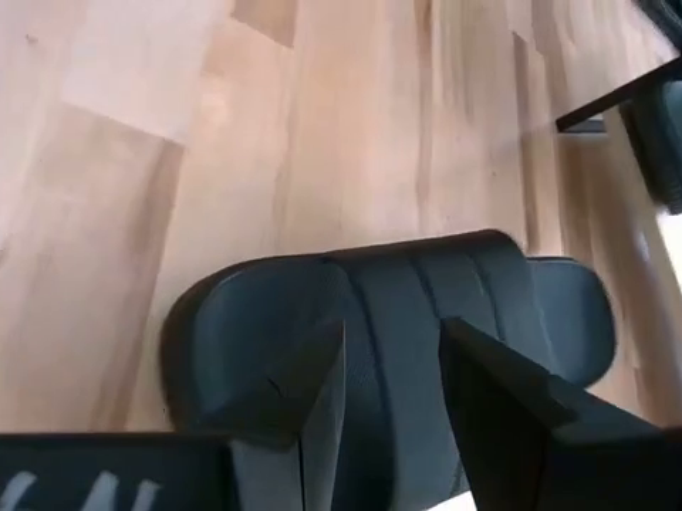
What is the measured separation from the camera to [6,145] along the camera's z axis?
0.483ft

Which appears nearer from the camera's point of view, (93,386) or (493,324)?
(93,386)

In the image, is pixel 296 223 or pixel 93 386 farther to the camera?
pixel 296 223

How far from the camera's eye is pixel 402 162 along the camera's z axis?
250 mm

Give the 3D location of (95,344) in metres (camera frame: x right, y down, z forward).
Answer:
(-0.077, 0.028, 0.147)

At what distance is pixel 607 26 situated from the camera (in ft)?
1.614

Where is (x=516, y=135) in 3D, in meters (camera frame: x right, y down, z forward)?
(0.126, -0.086, 0.324)

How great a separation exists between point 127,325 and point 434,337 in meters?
0.102

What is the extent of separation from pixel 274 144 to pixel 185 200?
0.165 ft

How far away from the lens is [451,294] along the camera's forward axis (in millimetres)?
162

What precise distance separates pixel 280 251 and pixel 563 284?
0.534 ft

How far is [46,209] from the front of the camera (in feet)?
0.488

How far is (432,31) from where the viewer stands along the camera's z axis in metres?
0.297

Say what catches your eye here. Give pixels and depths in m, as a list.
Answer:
- strap [388,334]: 0.149 m

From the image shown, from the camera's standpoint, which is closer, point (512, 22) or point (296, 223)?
point (296, 223)

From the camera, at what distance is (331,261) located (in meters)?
0.154

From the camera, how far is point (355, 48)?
0.251 meters

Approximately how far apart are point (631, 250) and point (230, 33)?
1.195 feet
